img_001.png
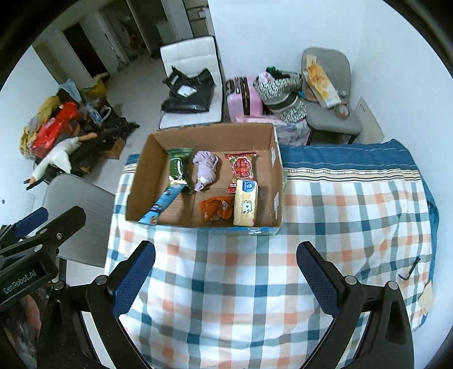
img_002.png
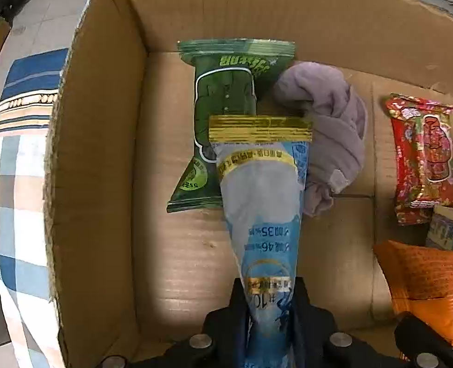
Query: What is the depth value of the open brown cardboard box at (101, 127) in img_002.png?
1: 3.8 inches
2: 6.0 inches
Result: 2: 6.0 inches
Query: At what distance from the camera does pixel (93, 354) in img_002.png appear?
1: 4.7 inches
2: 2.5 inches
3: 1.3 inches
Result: 1: 4.7 inches
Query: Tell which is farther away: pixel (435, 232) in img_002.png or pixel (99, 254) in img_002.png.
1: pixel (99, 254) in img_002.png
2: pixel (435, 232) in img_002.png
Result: 2: pixel (435, 232) in img_002.png
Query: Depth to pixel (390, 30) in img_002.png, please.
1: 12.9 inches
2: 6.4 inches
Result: 2: 6.4 inches
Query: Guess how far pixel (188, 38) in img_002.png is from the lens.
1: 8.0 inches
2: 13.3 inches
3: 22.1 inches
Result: 1: 8.0 inches
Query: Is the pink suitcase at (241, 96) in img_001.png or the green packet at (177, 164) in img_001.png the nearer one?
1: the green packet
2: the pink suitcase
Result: 1: the green packet
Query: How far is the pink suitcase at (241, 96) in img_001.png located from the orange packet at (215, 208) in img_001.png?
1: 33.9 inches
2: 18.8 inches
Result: 1: 33.9 inches
